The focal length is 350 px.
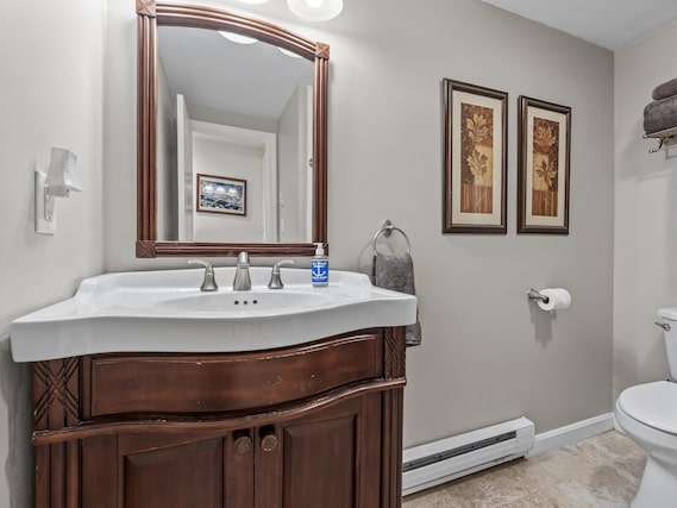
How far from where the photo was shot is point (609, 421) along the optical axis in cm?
197

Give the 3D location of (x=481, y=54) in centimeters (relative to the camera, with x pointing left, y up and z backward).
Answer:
(-67, 94, -161)

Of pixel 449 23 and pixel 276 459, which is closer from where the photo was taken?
pixel 276 459

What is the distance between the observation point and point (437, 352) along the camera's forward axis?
155 cm

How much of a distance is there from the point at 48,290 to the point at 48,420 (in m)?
0.29

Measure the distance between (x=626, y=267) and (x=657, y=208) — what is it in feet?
1.14

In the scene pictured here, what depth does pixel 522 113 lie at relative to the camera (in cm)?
169

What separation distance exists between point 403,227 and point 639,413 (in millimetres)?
1090

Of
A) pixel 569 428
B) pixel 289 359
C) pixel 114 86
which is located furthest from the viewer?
pixel 569 428

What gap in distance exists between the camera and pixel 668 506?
3.92ft

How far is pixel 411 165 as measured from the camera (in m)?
1.48

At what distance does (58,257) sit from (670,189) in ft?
8.32

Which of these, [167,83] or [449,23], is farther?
[449,23]

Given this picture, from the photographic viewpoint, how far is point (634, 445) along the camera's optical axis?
180 centimetres

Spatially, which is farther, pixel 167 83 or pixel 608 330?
pixel 608 330

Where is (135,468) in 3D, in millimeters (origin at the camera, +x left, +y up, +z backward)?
(392, -414, -681)

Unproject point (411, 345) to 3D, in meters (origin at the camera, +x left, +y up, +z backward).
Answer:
(-0.28, -0.35, -1.32)

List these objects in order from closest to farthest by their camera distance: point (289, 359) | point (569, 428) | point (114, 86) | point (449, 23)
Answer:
point (289, 359)
point (114, 86)
point (449, 23)
point (569, 428)

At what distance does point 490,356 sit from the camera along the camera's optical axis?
1.66m

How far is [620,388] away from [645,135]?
1402mm

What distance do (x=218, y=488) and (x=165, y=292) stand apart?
1.96 feet

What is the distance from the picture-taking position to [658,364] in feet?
5.82

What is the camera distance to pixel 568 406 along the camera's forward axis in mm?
1857
